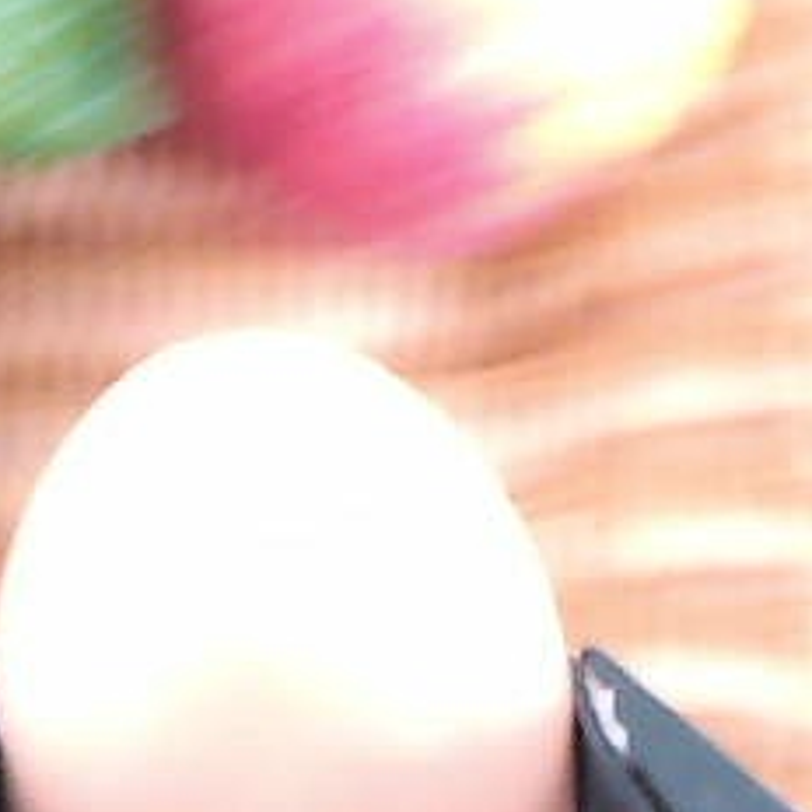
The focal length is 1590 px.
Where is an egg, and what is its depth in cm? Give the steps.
Pixel: (278, 691)
Edge pixels: (8, 802), (570, 728)
Size in the image = sqrt((570 - 8)**2 + (802 - 728)**2) = 567 px
Physical size ~ 3.8 cm
Distance = focal length * physical size / size in the image = 1590 * 3.8 / 567 = 10.7 cm
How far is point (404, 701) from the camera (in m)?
0.10
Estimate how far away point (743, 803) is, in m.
0.10
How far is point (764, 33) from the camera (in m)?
0.23
